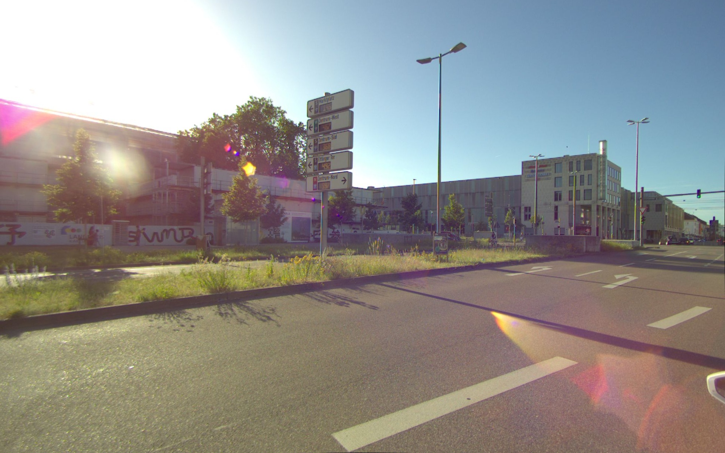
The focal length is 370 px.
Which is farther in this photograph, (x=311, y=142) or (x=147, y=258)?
(x=147, y=258)

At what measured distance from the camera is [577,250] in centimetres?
2224

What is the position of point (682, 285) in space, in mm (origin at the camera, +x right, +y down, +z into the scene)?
(8694, 1481, 10174)

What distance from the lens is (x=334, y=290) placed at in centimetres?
799

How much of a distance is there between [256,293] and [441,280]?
4.80 metres

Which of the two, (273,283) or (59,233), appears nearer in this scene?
(273,283)

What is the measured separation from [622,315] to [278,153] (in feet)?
187

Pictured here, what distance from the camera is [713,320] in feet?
20.6

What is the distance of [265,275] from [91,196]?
623 inches

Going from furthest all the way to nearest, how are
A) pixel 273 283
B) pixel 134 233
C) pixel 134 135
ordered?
pixel 134 135
pixel 134 233
pixel 273 283

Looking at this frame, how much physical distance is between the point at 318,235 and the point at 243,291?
44.6m

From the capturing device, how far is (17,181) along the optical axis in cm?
3940

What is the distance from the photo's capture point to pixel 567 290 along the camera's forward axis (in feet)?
29.1

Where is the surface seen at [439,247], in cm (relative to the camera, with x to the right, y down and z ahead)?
(311, 73, 1565)

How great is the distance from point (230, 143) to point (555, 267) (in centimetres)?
5695

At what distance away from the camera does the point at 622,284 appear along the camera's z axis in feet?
33.3

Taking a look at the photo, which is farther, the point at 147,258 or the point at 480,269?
the point at 147,258

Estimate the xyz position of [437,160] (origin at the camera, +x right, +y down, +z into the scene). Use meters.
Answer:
(3.04, -2.81, 15.76)

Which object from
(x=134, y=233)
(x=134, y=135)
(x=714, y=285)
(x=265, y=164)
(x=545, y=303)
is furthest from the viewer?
(x=134, y=135)

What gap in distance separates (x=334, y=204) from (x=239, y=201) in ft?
27.8

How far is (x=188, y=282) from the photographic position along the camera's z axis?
8.28 m

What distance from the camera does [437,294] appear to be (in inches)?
311

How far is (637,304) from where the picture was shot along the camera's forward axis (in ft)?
24.6
